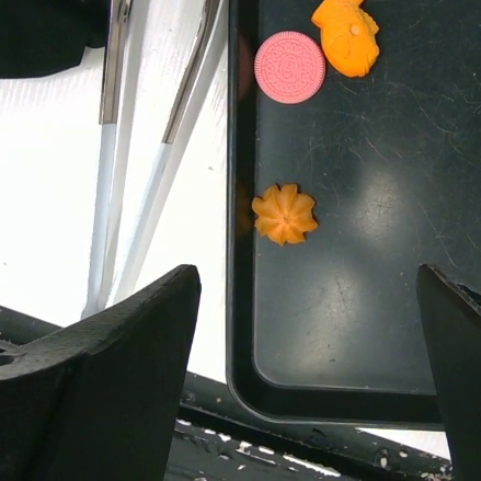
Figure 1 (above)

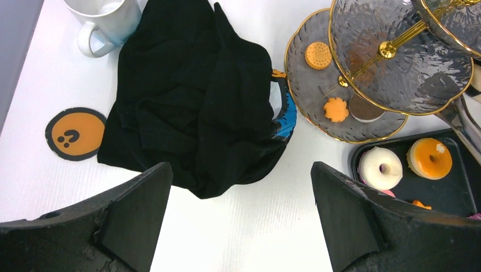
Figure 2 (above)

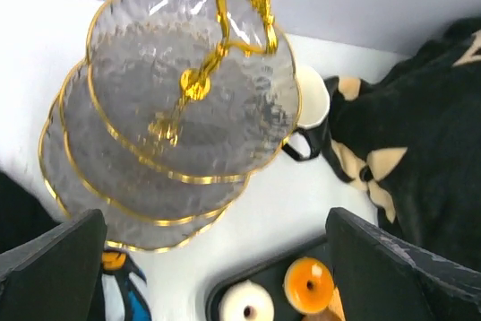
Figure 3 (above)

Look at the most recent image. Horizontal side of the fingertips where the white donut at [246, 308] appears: right
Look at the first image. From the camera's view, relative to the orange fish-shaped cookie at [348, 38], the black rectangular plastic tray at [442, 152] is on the right.
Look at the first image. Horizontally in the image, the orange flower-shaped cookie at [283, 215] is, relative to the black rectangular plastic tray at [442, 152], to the left.
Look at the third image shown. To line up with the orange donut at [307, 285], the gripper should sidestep right.
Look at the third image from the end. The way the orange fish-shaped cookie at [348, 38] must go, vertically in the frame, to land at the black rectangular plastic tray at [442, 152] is down.
